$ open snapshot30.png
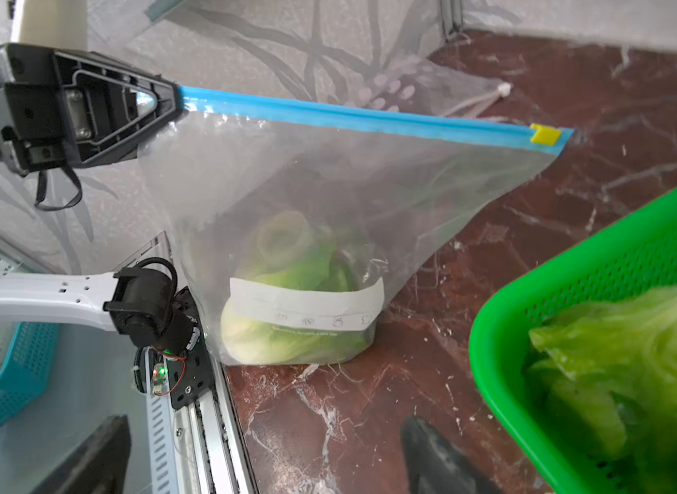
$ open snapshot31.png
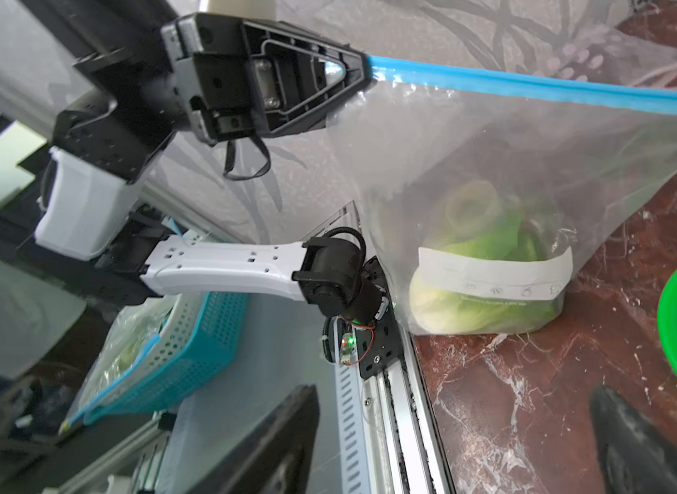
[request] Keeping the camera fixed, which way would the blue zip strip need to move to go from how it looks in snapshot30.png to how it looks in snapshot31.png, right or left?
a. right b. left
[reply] a.
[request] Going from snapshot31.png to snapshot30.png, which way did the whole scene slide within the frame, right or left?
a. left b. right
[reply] a.
